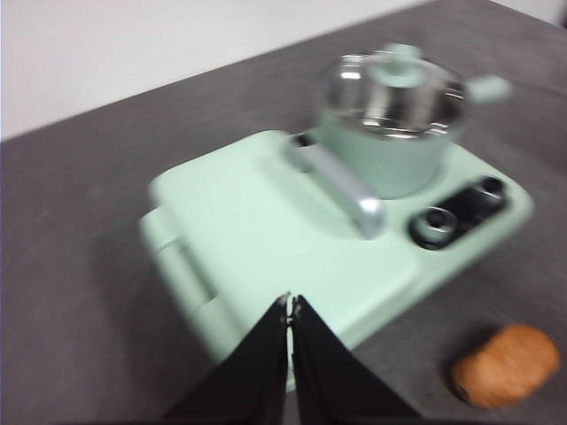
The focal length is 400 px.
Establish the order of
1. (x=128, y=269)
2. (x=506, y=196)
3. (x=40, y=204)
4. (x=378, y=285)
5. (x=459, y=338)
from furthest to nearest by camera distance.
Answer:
(x=40, y=204) > (x=128, y=269) > (x=506, y=196) > (x=459, y=338) > (x=378, y=285)

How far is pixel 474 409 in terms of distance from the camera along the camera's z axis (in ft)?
1.153

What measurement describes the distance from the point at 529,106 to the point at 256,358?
2.387ft

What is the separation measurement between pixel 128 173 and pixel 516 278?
1.658 ft

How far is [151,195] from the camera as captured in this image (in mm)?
539

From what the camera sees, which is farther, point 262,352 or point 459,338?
point 459,338

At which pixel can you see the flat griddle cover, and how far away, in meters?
(267, 240), 0.371 meters

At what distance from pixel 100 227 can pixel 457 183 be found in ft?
1.415

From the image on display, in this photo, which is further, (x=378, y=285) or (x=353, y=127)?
(x=353, y=127)

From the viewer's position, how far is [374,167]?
0.414 m

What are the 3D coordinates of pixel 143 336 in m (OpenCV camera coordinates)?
(-0.146, 0.124, 0.402)

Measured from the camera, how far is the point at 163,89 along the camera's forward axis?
71.8 centimetres

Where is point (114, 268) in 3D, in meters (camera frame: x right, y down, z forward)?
(-0.199, 0.063, 0.458)

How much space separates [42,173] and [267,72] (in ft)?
1.354

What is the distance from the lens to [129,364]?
1.256ft

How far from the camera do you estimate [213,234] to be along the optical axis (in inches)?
14.86

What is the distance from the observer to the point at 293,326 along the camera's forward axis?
104 mm

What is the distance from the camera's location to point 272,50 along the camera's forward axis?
807mm
